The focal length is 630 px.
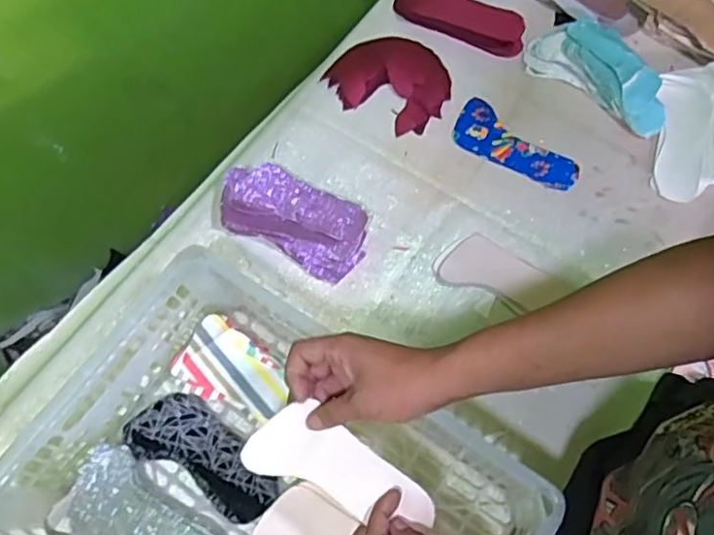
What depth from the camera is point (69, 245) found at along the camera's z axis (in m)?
1.428

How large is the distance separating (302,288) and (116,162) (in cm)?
72.6

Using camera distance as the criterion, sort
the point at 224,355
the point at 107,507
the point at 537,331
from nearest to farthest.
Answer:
the point at 537,331
the point at 107,507
the point at 224,355

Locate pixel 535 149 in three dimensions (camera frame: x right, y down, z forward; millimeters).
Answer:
(236, -156, 810)

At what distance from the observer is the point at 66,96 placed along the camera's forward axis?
3.601 feet

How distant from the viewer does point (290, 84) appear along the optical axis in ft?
4.328

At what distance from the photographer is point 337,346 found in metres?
0.526

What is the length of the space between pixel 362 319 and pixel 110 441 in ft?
0.992

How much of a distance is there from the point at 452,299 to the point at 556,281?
5.07 inches

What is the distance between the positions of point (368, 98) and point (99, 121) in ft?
1.962

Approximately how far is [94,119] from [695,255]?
106.7 centimetres

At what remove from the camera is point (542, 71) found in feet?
2.771

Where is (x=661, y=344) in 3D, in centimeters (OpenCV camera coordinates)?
(22.2, 5.6, 44.2)

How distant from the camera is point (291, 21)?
1.195 m

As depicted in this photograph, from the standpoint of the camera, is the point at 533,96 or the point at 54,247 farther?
the point at 54,247

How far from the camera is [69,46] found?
3.385 feet

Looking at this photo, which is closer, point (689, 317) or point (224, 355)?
point (689, 317)

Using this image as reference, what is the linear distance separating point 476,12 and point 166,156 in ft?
2.555

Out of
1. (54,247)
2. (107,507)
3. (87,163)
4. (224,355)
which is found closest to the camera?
(107,507)

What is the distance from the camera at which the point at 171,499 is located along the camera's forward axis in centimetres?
69.6

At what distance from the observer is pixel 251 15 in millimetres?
1174

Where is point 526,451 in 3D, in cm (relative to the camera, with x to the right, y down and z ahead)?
(18.7, 20.2, 68.2)

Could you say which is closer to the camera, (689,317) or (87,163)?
(689,317)
